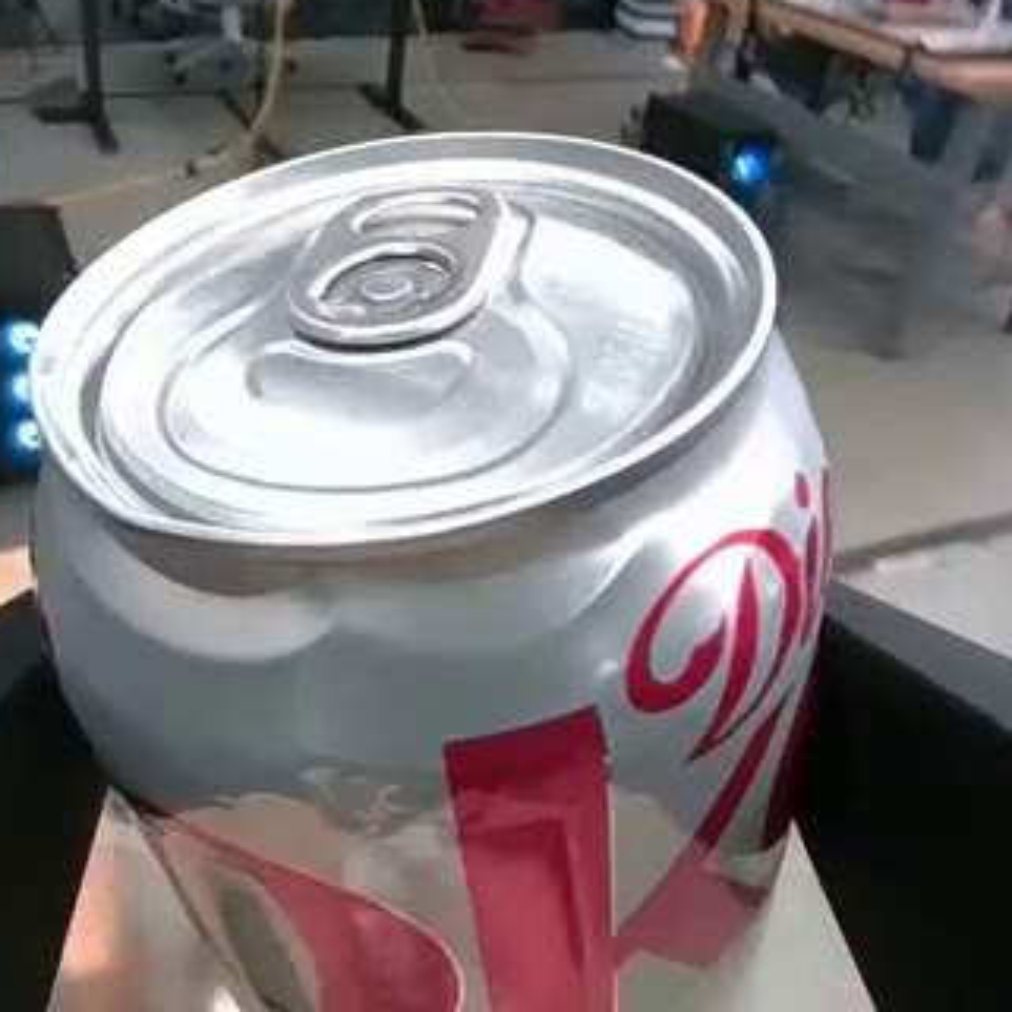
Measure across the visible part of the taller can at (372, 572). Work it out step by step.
Physical span ≈ 5.8 cm
Edges: (39, 572), (824, 572)
Apparent span = 824 - 39 = 785 px
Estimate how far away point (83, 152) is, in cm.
416.7
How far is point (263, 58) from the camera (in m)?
4.777
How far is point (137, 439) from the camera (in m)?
0.073
